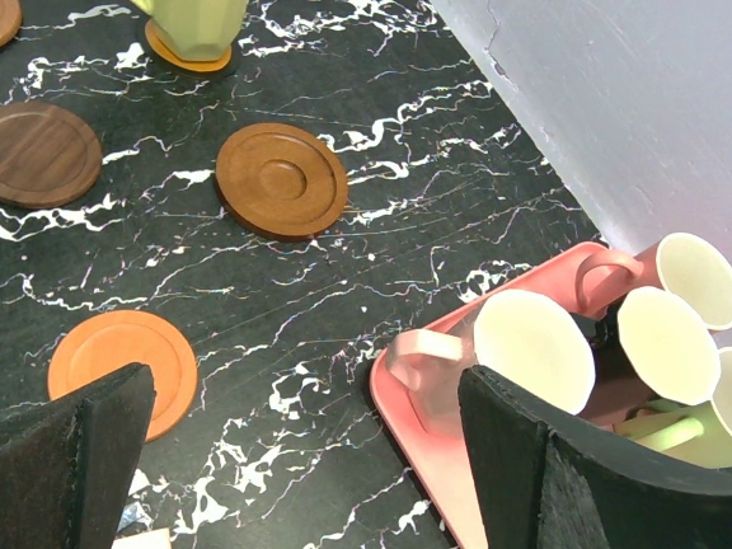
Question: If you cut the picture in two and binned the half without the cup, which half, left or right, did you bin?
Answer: left

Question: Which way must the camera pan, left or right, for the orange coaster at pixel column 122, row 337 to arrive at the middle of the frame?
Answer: left

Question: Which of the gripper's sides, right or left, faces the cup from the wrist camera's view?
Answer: right

